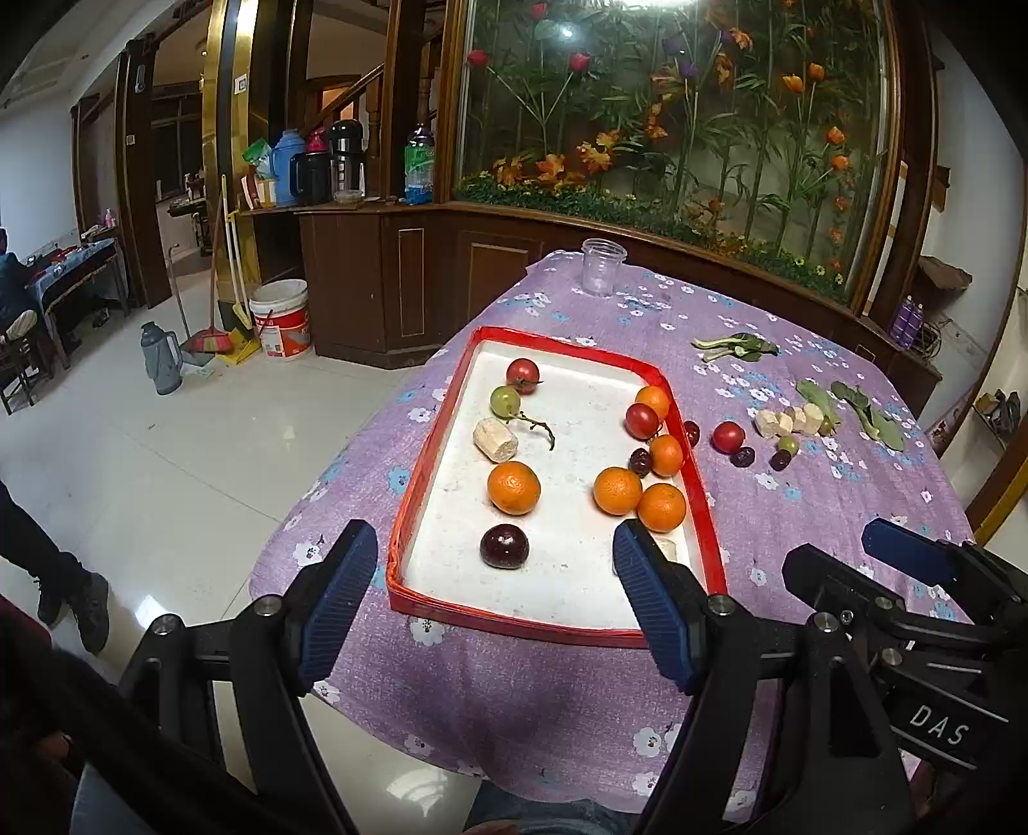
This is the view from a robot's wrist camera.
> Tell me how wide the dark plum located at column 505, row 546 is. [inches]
about 1.1 inches
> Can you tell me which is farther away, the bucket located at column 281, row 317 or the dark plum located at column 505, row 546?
the bucket
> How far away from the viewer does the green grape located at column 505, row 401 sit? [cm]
about 32.8 centimeters
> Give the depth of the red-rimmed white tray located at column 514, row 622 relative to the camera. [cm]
about 17.8 centimeters
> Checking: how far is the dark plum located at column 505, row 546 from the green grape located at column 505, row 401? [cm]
about 14.1 centimeters
